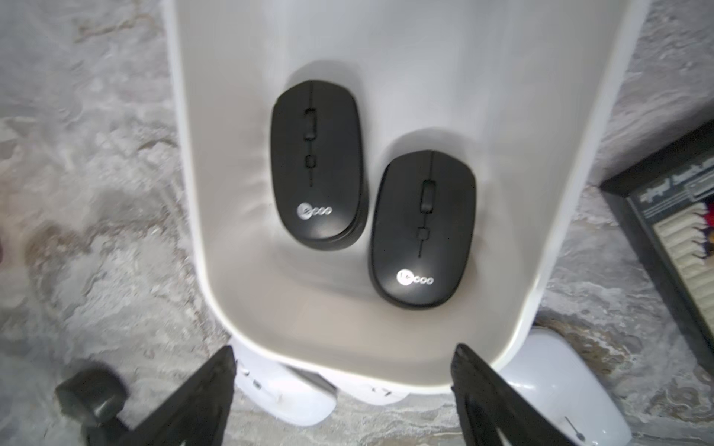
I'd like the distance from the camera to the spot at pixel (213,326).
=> About 230mm.
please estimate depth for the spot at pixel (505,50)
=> About 138mm.
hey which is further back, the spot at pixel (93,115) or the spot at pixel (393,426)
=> The spot at pixel (393,426).
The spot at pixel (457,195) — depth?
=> About 141mm.
